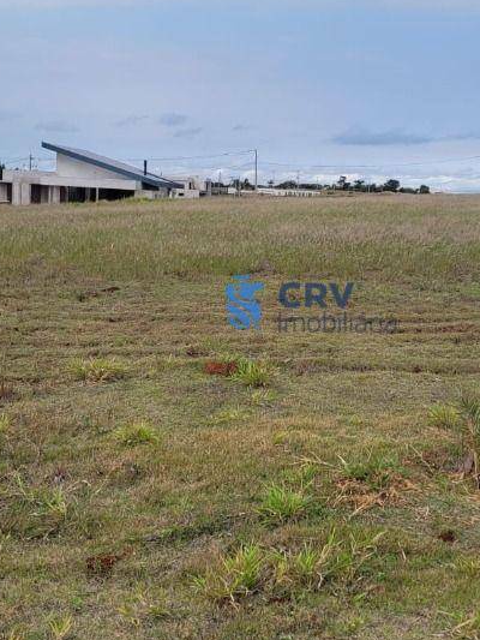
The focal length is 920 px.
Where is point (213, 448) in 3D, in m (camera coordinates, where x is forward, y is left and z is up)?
(6.70, 0.19, -0.92)

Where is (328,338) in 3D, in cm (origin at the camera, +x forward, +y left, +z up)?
(1145, -110, -22)

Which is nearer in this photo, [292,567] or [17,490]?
[292,567]

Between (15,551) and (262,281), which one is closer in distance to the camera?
(15,551)

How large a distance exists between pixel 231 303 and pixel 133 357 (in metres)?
3.12

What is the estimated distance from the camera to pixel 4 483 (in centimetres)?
617

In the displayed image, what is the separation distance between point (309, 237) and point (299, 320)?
348 inches

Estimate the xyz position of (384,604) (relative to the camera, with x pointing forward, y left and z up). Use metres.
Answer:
(4.53, -0.70, -1.38)

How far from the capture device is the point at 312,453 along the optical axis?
6535mm

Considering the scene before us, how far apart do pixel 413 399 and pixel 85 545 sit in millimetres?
4027

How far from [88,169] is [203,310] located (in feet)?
167

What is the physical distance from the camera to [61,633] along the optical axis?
167 inches

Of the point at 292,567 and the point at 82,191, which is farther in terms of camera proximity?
the point at 82,191

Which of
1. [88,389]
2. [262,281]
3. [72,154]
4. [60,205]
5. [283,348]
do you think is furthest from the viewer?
[72,154]

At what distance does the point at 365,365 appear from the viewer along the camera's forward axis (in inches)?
389

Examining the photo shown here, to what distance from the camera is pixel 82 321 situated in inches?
502

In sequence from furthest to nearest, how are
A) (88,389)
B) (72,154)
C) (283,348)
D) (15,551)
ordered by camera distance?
(72,154) > (283,348) > (88,389) > (15,551)

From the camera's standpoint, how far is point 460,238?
22.0 metres

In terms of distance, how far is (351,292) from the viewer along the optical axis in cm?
1582

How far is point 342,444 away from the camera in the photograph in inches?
266

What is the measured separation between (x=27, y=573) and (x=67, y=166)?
59011mm

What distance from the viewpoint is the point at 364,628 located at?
14.1 ft

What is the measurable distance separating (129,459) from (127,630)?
230 centimetres
